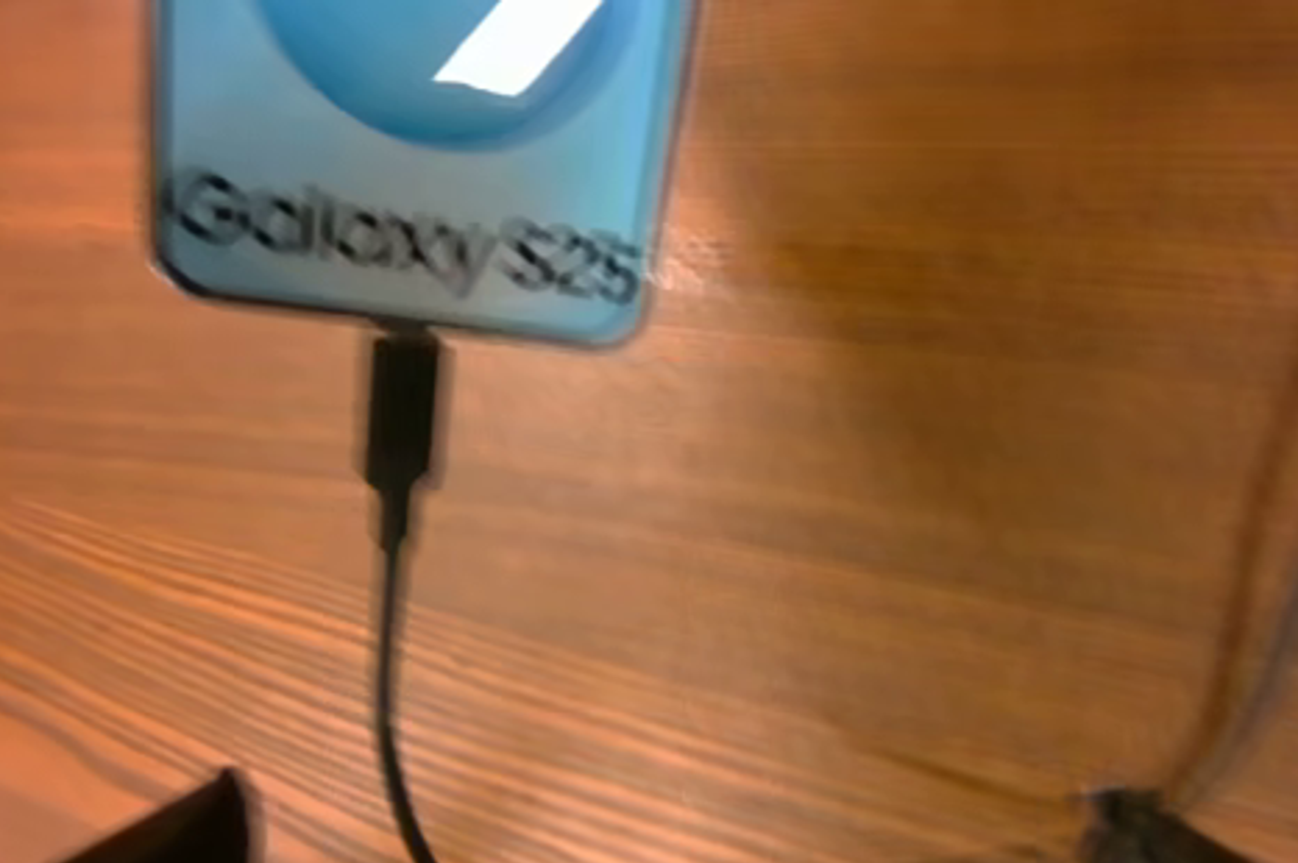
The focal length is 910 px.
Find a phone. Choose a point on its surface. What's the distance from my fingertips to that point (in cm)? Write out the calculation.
Where the fingertips would meet: at (668, 830), depth ≈ 9.5 cm
Phone: at (410, 143), depth ≈ 12.6 cm
Forward = object depth − fingertip depth = 12.6 − 9.5 = 3.1 cm
Right of the fingertips ≈ -3.6 cm
Down from the fingertips ≈ -8.5 cm
Straight-line distance = √(forward² + right² + down²) = √(3.1² + (-3.6)² + (-8.5)²) = 9.7 cm
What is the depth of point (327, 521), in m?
0.341
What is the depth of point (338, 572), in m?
0.341
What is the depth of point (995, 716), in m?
0.247
